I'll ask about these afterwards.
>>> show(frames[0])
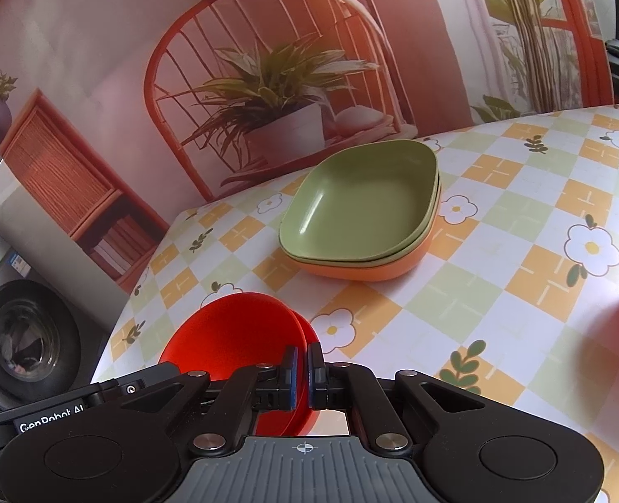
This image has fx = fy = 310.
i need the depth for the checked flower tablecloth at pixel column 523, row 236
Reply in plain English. I'd say 0.220 meters.
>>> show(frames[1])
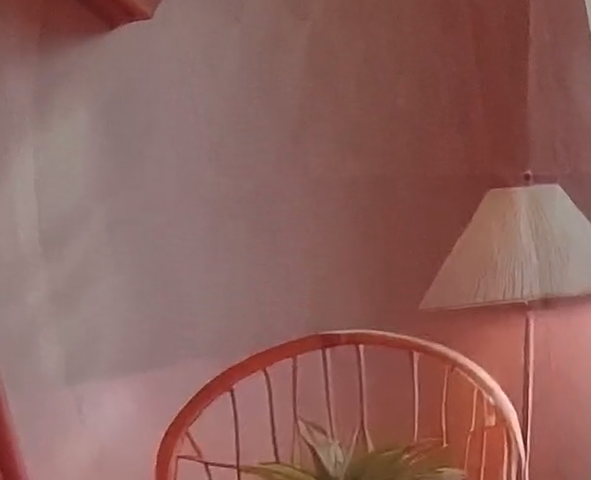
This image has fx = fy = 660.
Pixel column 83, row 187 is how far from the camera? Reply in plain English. About 0.613 meters.
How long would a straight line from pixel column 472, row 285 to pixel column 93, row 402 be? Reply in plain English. Approximately 0.400 meters.
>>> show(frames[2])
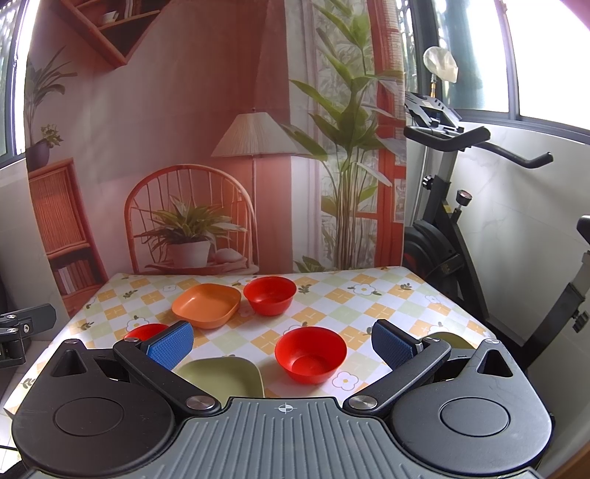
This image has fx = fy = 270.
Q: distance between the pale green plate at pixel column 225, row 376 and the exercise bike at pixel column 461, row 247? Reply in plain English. Somewhere around 0.784 meters.
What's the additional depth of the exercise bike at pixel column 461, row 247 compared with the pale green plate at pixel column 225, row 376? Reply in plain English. The exercise bike at pixel column 461, row 247 sits 0.326 meters further back.
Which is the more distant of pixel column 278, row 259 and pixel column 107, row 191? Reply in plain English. Probably pixel column 278, row 259.
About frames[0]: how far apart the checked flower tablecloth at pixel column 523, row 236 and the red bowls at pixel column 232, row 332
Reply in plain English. I'd say 0.243 meters.
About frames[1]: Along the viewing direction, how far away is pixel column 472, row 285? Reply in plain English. Pixel column 472, row 285 sits about 0.652 meters away.
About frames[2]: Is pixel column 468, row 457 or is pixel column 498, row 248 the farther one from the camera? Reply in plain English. It would be pixel column 498, row 248.
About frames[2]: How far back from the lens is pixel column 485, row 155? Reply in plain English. Approximately 0.823 meters.
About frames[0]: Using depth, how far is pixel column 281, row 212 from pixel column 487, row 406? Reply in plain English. 0.366 meters or so.
